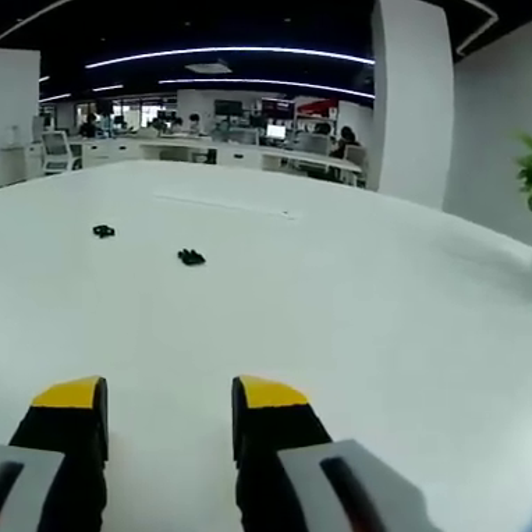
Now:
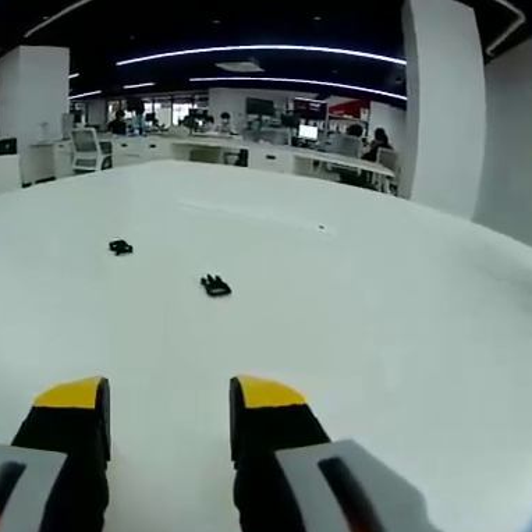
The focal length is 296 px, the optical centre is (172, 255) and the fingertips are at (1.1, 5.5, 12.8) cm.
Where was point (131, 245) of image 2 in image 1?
[113, 229]
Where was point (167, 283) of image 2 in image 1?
[150, 270]
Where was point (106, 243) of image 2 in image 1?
[89, 228]
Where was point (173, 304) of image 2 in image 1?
[156, 293]
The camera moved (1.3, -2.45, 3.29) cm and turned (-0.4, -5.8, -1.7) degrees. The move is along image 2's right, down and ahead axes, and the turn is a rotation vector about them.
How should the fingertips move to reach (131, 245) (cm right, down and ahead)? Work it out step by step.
Same point in image 1: (113, 229)
Lens distortion: small
Corrected for the turn = (113, 229) rotated by (0.4, 5.8, 1.7) degrees = (144, 226)
Disparity in y = 226 - 245 = -19 px
Pixels from centre = 226 - 255 = -29 px
Depth = (focal length × move down - pixels from centre × move ahead) / disparity = (296 × (-2.45) - (-29) × 3.29) / (-19) = (-725.2 - (-95.41)) / (-19) = -629.79 / (-19) = 33.1 cm
Right of the camera = (x - centre x) × depth / focal length = (131 - 172) × 33.1 / 296 = -4.6 cm
Down from the camera = (y - centre y) × depth / focal length = (245 - 255) × 33.1 / 296 = -1.1 cm
From the fingertips = (right, down, depth) - fingertips = (-4.6, -1.1, 33.1) - (1.1, 5.5, 12.8) = (-5.7, -6.6, 20.3) cm
Between the fingers? no
